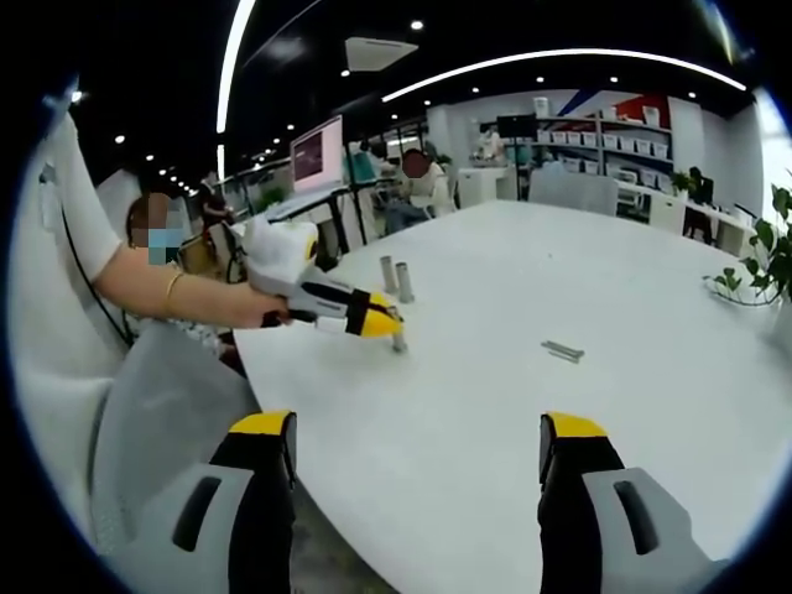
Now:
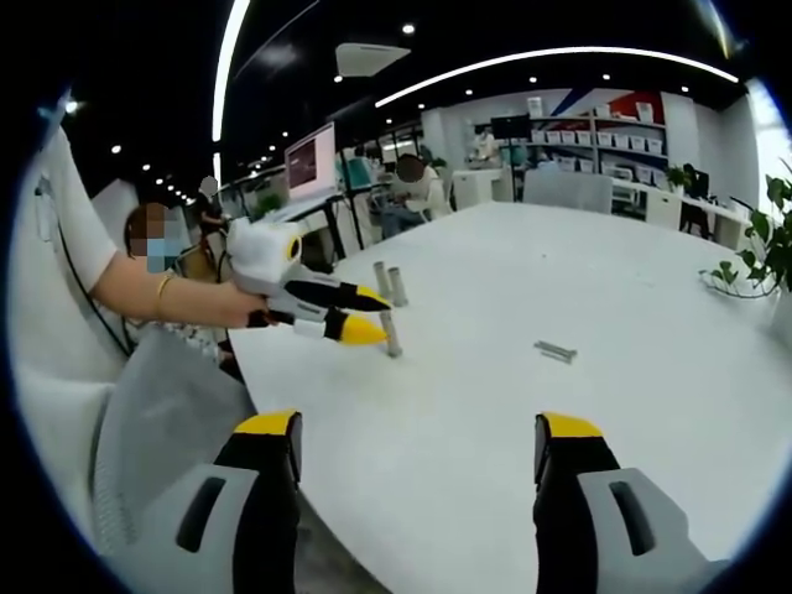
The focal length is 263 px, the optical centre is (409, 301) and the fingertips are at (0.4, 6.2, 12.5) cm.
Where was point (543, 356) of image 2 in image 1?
[550, 356]
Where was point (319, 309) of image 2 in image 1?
[340, 306]
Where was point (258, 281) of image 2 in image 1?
[274, 281]
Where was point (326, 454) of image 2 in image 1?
[329, 451]
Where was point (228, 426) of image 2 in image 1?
[225, 422]
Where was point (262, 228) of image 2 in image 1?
[280, 228]
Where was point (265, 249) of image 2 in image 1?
[284, 249]
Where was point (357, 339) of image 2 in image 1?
[371, 333]
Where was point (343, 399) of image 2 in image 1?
[345, 395]
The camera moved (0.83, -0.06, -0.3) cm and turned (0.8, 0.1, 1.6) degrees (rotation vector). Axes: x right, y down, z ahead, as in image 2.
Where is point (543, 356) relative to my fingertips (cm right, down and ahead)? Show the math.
Same point in image 1: (550, 356)
Lens distortion: too large to triangulate
Depth ≈ 27.7 cm
Right of the camera ≈ 15.9 cm
Down from the camera ≈ 6.5 cm
From the fingertips = (right, down, depth) - fingertips = (15.9, 6.5, 27.7) - (0.4, 6.2, 12.5) = (15.5, 0.3, 15.2) cm
Between the fingers? no
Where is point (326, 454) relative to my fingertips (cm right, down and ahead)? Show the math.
Same point in image 1: (329, 451)
Lens distortion: too large to triangulate
Depth ≈ 21.4 cm
Right of the camera ≈ -8.0 cm
Down from the camera ≈ 14.8 cm
From the fingertips = (right, down, depth) - fingertips = (-8.0, 14.8, 21.4) - (0.4, 6.2, 12.5) = (-8.4, 8.6, 8.9) cm
Between the fingers? no
